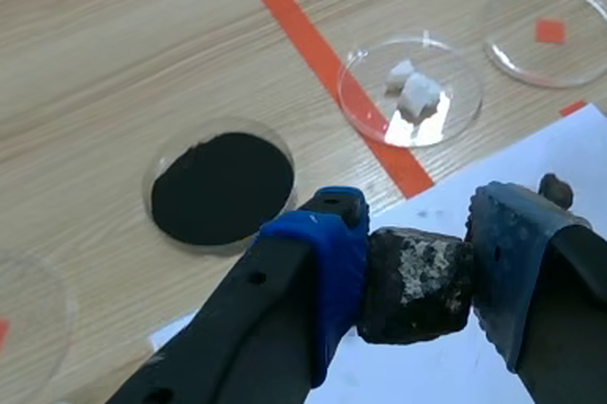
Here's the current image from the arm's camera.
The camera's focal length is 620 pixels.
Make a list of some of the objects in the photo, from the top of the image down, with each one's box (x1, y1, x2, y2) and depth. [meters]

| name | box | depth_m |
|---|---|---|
| clear petri dish | [338, 31, 483, 148] | 0.398 |
| white plastic object | [387, 58, 415, 94] | 0.392 |
| white plastic object | [398, 72, 442, 123] | 0.383 |
| black powder | [151, 132, 294, 247] | 0.363 |
| small dark rock | [538, 173, 574, 211] | 0.338 |
| small dark rock | [357, 228, 473, 344] | 0.135 |

